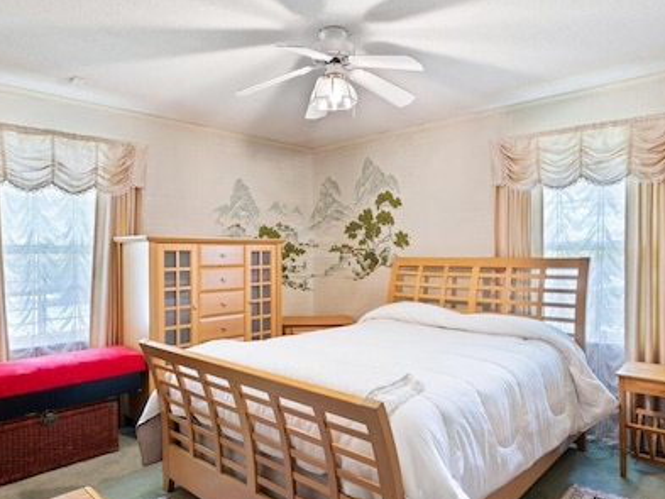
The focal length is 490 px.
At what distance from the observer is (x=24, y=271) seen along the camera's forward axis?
345cm

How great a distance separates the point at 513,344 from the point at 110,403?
2688 millimetres

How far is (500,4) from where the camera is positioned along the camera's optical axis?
2283 mm

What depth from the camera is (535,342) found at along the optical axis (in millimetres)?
3063

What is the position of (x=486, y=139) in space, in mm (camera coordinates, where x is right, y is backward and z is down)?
(1285, -4111, -917)

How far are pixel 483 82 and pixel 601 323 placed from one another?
1.92 m

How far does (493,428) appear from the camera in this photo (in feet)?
6.94

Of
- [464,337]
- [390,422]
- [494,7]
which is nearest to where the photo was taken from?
[390,422]

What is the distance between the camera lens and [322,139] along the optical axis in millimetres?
5074

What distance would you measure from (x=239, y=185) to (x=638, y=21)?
11.1 ft

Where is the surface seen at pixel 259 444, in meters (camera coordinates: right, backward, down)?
(-0.32, -2.13, 0.85)

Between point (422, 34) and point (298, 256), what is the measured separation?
3.14 metres

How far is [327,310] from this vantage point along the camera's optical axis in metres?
5.33

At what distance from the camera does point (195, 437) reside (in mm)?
2537

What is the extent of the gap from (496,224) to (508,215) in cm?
11

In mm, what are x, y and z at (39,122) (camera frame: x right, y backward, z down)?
(-2123, -3514, -918)

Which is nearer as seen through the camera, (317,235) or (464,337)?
(464,337)

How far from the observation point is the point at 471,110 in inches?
161

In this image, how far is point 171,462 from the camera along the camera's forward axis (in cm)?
269

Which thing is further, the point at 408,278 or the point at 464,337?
the point at 408,278

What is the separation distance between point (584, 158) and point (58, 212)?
3.86 meters

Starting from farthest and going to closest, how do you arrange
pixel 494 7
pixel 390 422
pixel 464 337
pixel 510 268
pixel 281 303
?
pixel 281 303 → pixel 510 268 → pixel 464 337 → pixel 494 7 → pixel 390 422

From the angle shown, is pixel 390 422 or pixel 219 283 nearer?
pixel 390 422
